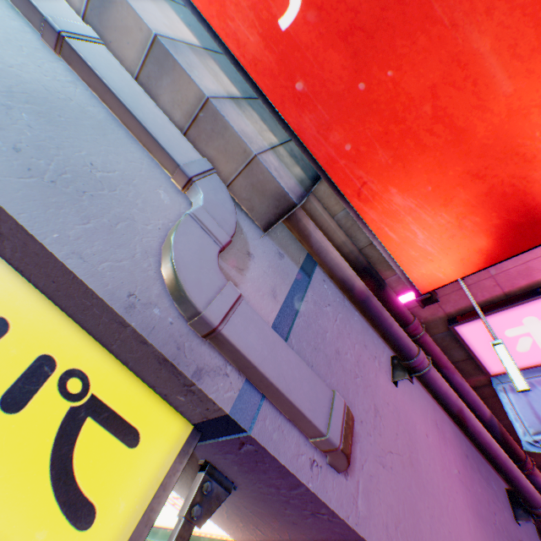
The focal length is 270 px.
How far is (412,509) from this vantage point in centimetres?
202

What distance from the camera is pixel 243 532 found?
234cm

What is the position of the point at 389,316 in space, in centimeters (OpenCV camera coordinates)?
(112, 44, 255)

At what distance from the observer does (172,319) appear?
1.42m

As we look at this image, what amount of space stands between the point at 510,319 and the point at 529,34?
2597 millimetres

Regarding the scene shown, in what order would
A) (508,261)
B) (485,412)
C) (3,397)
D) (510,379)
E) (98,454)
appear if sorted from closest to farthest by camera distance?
1. (3,397)
2. (98,454)
3. (510,379)
4. (508,261)
5. (485,412)

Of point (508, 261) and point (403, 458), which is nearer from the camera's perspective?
point (403, 458)

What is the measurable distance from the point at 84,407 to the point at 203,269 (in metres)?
0.86

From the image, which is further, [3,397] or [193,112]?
[193,112]

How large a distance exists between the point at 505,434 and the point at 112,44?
18.6 ft

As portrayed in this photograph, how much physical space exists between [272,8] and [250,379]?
7.58 feet

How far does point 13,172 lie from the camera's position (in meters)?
1.22

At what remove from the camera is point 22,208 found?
1.18 meters

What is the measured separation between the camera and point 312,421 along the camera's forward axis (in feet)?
4.97

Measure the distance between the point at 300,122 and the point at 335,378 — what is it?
1981mm

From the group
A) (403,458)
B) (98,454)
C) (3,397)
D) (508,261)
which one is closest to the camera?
(3,397)

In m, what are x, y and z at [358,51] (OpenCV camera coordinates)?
(0.56, -1.39, 1.72)

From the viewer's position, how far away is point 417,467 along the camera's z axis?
2.33 meters

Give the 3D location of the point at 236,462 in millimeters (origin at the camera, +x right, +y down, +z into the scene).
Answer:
(-209, 1175, 1653)

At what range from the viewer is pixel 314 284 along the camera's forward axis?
262 cm

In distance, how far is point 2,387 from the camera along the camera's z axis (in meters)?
1.13

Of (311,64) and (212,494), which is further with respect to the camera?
(311,64)

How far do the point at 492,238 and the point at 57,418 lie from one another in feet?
9.33
